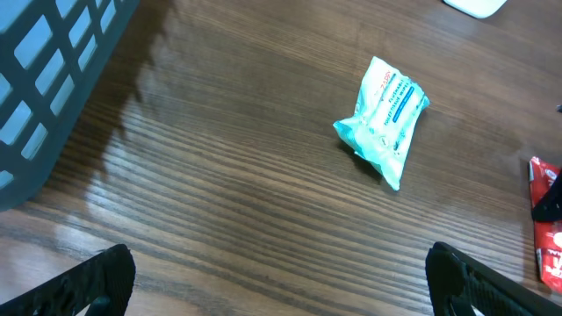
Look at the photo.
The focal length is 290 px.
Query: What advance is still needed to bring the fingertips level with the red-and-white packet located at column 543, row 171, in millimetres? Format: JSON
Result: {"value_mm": 215}
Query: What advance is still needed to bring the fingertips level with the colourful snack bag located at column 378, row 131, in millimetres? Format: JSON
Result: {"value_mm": 172}
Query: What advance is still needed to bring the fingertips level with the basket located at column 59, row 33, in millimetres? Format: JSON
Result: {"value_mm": 95}
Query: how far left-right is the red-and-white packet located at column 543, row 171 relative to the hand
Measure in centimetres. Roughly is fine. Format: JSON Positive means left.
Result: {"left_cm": -30}
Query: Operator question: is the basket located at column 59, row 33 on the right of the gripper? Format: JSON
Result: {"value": false}
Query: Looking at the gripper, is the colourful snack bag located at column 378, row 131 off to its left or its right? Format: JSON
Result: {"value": "right"}
